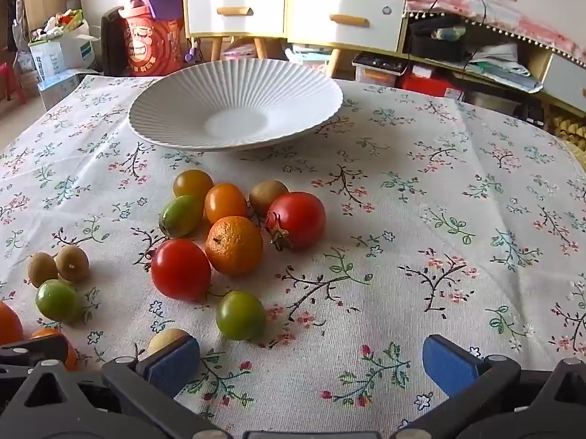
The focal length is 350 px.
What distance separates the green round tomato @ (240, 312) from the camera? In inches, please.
7.0 inches.
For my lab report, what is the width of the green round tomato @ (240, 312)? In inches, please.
1.0 inches.
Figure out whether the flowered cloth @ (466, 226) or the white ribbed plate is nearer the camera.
The flowered cloth.
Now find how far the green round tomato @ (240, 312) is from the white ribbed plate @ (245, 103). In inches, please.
10.4 inches.
